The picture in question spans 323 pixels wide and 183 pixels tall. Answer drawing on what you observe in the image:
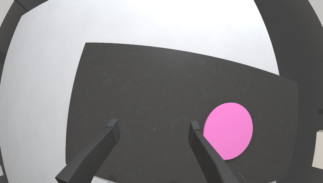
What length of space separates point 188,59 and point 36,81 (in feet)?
1.084

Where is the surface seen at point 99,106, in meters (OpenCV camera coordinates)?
(-0.100, 0.025, 0.197)

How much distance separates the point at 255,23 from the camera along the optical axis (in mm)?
231

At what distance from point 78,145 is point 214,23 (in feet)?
1.112

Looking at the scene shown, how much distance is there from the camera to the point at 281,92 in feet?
0.663

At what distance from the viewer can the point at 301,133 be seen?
949mm

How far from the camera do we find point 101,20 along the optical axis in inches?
8.90

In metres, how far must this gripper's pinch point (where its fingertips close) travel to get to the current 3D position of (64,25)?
0.307

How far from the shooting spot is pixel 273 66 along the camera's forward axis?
0.701 ft

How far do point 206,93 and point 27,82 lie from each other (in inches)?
15.71

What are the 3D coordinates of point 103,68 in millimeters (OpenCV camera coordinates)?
(-98, -39, 207)

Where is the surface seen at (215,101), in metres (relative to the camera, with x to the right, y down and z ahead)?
(0.086, 0.015, 0.199)

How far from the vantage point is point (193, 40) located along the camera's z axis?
21.8 cm

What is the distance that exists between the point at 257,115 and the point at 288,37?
2044 mm

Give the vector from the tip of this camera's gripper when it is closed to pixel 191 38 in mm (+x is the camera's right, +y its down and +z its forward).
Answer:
(62, -138, 74)

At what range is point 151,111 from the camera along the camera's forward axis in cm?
19.6

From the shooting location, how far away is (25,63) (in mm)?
214

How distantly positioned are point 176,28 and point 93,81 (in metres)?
0.175

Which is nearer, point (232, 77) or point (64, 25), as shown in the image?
point (232, 77)

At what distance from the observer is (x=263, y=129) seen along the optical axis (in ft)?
0.626

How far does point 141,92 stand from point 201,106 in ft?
0.309

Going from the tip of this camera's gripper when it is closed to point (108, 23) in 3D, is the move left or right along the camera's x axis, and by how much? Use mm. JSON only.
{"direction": "left", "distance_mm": 95}
